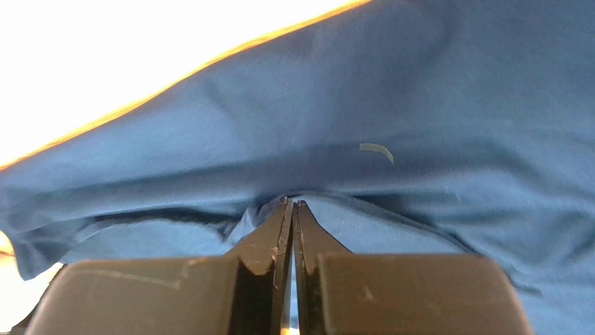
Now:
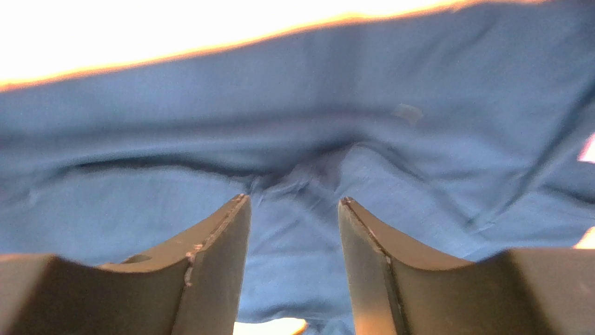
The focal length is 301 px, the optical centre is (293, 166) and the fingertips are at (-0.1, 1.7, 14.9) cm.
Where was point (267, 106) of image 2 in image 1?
[209, 158]
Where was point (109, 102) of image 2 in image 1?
[83, 169]
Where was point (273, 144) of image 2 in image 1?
[231, 193]
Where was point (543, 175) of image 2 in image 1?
out of view
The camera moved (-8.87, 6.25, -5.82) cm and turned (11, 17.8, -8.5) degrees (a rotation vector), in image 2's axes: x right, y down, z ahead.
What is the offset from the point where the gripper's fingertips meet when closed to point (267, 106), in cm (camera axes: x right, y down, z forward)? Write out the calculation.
Match in image 1: (209, 158)
Lens distortion: small
With the camera's turn undone = (209, 158) rotated by (-11, -17.8, 8.5) degrees = (91, 198)
Shift in x = 91 - 267 = -176 px
Pixels from centre = 91 - 293 = -202 px
Depth = (focal length × move right - pixels from centre × move ahead) / shift = (301 × (-8.87) - (-202) × (-5.82)) / (-176) = (-2669.87 - 1175.64) / (-176) = -3845.51 / (-176) = 21.8 cm
Right of the camera = (x - centre x) × depth / focal length = (267 - 293) × 21.8 / 301 = -1.9 cm
Down from the camera = (y - centre y) × depth / focal length = (106 - 166) × 21.8 / 301 = -4.3 cm
From the fingertips = (right, down, depth) - fingertips = (-1.9, -4.3, 21.8) - (-0.1, 1.7, 14.9) = (-1.8, -6.0, 6.9) cm
If I closed now, would that point be between the fingertips? no
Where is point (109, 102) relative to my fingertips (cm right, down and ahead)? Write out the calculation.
Match in image 1: (83, 169)
Lens distortion: small
With the camera's turn undone = (83, 169) rotated by (-11, -17.8, 8.5) degrees = (-109, 188)
Shift in x = -109 - 109 = -218 px
Pixels from centre = -109 - 293 = -402 px
Depth = (focal length × move right - pixels from centre × move ahead) / shift = (301 × (-8.87) - (-402) × (-5.82)) / (-218) = (-2669.87 - 2339.64) / (-218) = -5009.51 / (-218) = 23.0 cm
Right of the camera ≈ -14.3 cm
Down from the camera ≈ -5.0 cm
From the fingertips = (right, down, depth) - fingertips = (-14.3, -5.0, 23.0) - (-0.1, 1.7, 14.9) = (-14.2, -6.7, 8.1) cm
If I closed now, would that point be between the fingertips? no
